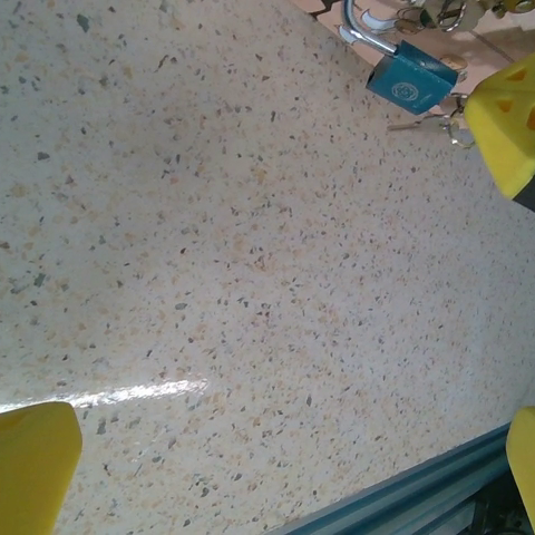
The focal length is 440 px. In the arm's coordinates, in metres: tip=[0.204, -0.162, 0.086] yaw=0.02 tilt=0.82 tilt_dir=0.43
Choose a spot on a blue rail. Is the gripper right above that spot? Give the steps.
Blue rail: at (454, 479)
Where the gripper would land: (138, 340)
Error right in the image ≈ 0.248 m
Error up in the image ≈ -0.177 m
Image right, in the arm's axes = (cos(yaw), sin(yaw)) = (cos(0.02), sin(0.02)) = (1.000, 0.020)
Image up, in the arm's axes = (-sin(yaw), cos(yaw)) = (-0.020, 1.000)
Move = error right · image right + error up · image up = 0.248 · (1.000, 0.020) + (-0.177) · (-0.020, 1.000) = (0.252, -0.172) m
New position = tip + move = (0.204, -0.162) + (0.252, -0.172) = (0.456, -0.334) m
Length of the move = √(0.252² + (-0.172)²) = 0.305 m
Lined up (within 0.02 m)? 0.305 ≥ 0.02, so no
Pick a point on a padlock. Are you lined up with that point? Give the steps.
Padlock: at (411, 75)
Where the gripper would land: (138, 340)
Error right in the image ≈ 0.083 m
Error up in the image ≈ 0.089 m
Image right, in the arm's axes = (cos(yaw), sin(yaw)) = (cos(0.02), sin(0.02)) = (1.000, 0.020)
Image up, in the arm's axes = (-sin(yaw), cos(yaw)) = (-0.020, 1.000)
Move = error right · image right + error up · image up = 0.083 · (1.000, 0.020) + 0.089 · (-0.020, 1.000) = (0.081, 0.091) m
New position = tip + move = (0.204, -0.162) + (0.081, 0.091) = (0.285, -0.071) m
Length of the move = √(0.081² + 0.091²) = 0.122 m
Lined up (within 0.02 m)? 0.122 ≥ 0.02, so no
